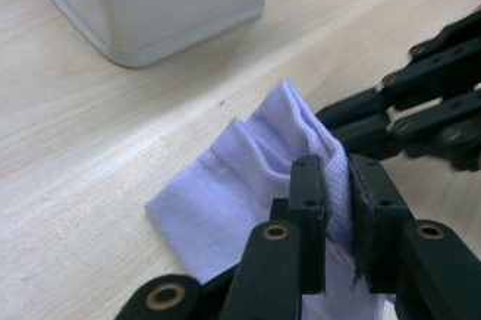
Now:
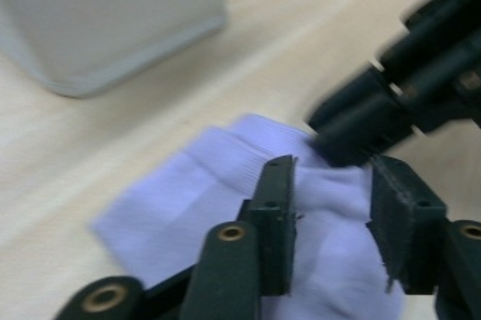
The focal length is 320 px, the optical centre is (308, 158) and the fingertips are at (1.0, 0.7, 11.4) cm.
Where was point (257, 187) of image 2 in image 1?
[291, 186]
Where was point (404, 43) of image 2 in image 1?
[407, 73]
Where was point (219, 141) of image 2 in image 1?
[242, 135]
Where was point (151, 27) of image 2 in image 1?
[205, 13]
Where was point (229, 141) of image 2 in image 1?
[250, 136]
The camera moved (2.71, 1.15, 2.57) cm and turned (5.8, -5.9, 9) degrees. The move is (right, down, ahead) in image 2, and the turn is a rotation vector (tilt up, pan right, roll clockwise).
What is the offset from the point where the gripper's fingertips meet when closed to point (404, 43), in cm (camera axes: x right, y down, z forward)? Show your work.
In image 1: (407, 73)
Lens distortion: small
With the camera's turn undone = (407, 73) rotated by (-5.8, 5.9, -9) degrees = (429, 87)
Parallax in y = 87 - 43 = 44 px
Pixels from centre = 87 - 158 = -71 px
Depth = (focal length · move down - pixels from centre · move ahead) / parallax = (320 · 1.15 - (-71) · 2.57) / 44 = (368 - (-182.47)) / 44 = 550.47 / 44 = 12.5 cm
Right of the camera = (x - centre x) · depth / focal length = (404 - 308) · 12.5 / 320 = 3.8 cm
Down from the camera = (y - centre y) · depth / focal length = (43 - 158) · 12.5 / 320 = -4.5 cm
From the fingertips = (right, down, depth) - fingertips = (3.8, -4.5, 12.5) - (1.0, 0.7, 11.4) = (2.8, -5.2, 1.1) cm
Would the fingertips close on that exact spot? no
